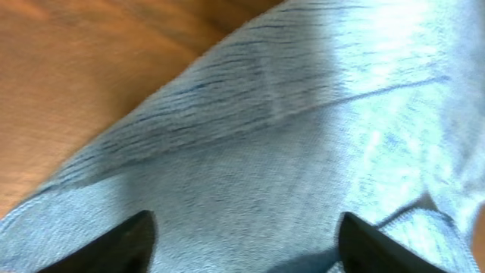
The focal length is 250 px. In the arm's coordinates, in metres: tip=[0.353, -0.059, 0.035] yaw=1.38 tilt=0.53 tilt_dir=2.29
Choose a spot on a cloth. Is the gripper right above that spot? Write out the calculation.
Cloth: pixel (319, 122)
Spot straight below the gripper: (214, 193)
Gap right in the image: about 0.068 m
Gap up in the image: about 0.041 m
Image right, in the arm's axes = (cos(yaw), sin(yaw)) = (cos(1.38), sin(1.38)) = (0.190, 0.982)
Image up, in the arm's axes = (-sin(yaw), cos(yaw)) = (-0.982, 0.190)
Move = gap right * image right + gap up * image up = 0.068 * (0.190, 0.982) + 0.041 * (-0.982, 0.190) = (-0.027, 0.075) m
Target = tip + move = (0.353, -0.059) + (-0.027, 0.075) = (0.326, 0.016) m
Distance to move = sqrt((-0.027)^2 + 0.075^2) = 0.080 m
Lined up (within 0.02 m)? 0.080 >= 0.02, so no
